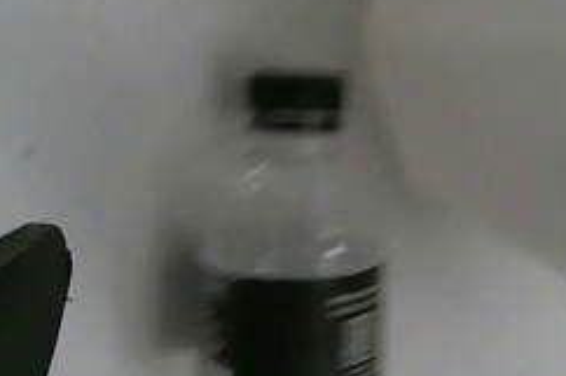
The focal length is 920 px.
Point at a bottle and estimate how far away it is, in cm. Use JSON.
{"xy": [291, 262], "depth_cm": 27.8}
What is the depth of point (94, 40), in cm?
27.5
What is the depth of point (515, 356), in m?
0.432
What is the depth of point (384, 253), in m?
0.366
